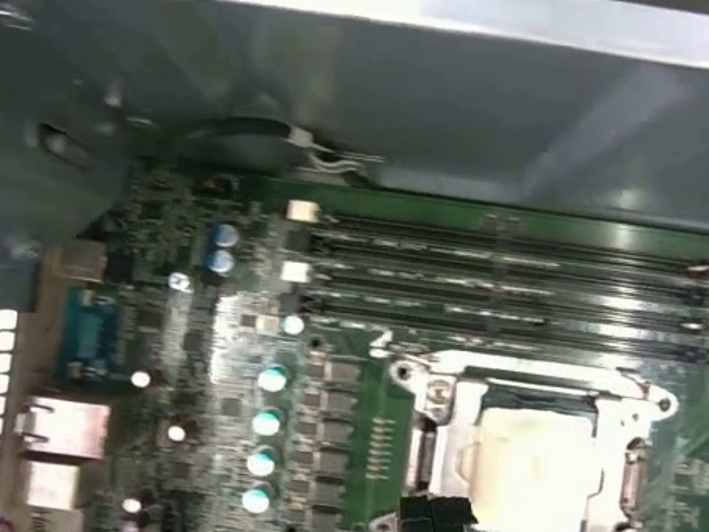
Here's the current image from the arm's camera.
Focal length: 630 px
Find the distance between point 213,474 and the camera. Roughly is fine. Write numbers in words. twenty-two centimetres
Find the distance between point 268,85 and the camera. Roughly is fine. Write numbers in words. fifteen centimetres
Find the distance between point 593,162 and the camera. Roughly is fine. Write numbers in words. sixteen centimetres
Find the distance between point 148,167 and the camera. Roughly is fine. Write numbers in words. twenty-three centimetres
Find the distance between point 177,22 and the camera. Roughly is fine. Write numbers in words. twelve centimetres
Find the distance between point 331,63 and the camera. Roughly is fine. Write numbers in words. thirteen centimetres
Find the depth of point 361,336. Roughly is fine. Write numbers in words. twenty-two centimetres
